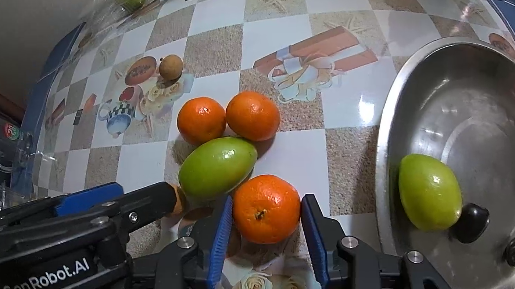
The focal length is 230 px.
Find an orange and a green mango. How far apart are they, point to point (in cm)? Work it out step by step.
Orange: pixel (266, 204), depth ≈ 11.1 cm
Green mango: pixel (219, 164), depth ≈ 13.6 cm
Difference in the image plane ≈ 3.3 cm
Depth difference = 13.6 - 11.1 = 2.5 cm
Distance = √(difference in the image plane² + depth difference²) = √(3.3² + 2.5²) = 4.1 cm
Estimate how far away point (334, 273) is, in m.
0.065
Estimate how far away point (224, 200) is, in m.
0.112
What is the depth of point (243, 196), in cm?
11.7
